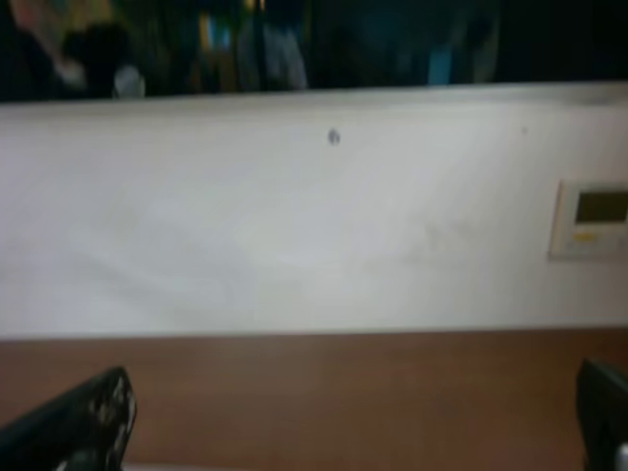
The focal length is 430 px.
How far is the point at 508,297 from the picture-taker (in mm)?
696

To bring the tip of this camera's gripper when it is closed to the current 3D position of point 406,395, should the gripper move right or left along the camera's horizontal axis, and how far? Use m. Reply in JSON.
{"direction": "right", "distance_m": 0.124}

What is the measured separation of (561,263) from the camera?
2.191 feet

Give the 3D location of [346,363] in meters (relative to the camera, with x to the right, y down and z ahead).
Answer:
(0.051, 0.199, 0.662)

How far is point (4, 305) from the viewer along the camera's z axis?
2.500 feet

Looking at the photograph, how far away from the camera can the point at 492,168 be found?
62.0 centimetres

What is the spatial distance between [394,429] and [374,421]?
0.03 m

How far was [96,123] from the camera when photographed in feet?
2.09

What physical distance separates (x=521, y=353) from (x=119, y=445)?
0.69 meters

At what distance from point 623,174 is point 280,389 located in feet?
1.97

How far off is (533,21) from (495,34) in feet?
0.17

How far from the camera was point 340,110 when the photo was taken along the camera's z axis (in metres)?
0.61

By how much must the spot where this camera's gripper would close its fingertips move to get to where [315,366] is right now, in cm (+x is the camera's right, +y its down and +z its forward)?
(-0.1, 16.8, 56.2)

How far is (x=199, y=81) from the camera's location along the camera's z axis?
0.63 m

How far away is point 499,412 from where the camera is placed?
54.3 centimetres

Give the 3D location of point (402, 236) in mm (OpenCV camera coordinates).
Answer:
(141, 1, 669)

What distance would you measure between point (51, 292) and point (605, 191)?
0.91 metres

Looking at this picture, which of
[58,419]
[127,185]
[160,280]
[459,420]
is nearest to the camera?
[58,419]

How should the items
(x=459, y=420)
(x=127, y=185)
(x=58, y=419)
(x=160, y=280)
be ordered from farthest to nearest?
(x=160, y=280) → (x=127, y=185) → (x=459, y=420) → (x=58, y=419)

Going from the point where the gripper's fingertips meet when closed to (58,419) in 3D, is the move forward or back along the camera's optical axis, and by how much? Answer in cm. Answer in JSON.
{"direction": "back", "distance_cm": 2.1}

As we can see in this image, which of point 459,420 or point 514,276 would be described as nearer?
point 459,420

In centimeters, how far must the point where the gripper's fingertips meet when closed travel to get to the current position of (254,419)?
51.9

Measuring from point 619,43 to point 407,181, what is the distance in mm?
352

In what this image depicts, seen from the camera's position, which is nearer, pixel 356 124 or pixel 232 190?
pixel 356 124

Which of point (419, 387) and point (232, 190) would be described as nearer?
point (419, 387)

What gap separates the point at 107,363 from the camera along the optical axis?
697 mm

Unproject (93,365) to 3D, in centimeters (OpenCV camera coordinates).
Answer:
(-34.9, 20.7, 69.1)
